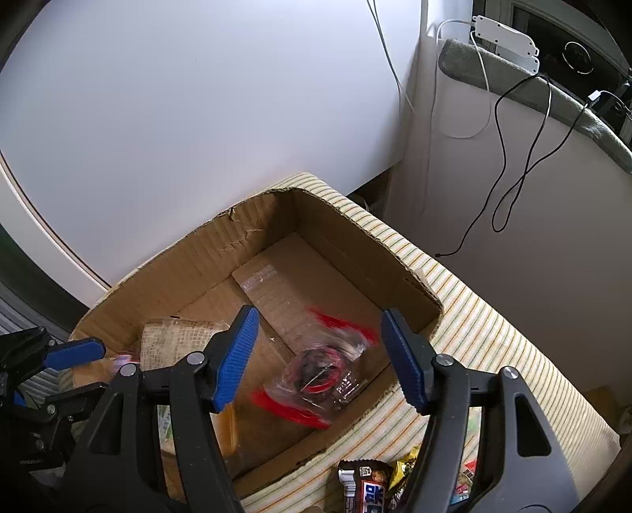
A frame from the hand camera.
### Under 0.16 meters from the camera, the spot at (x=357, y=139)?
nope

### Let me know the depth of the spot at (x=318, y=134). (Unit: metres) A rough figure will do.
0.33 meters

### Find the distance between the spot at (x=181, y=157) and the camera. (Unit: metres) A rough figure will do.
0.21 meters

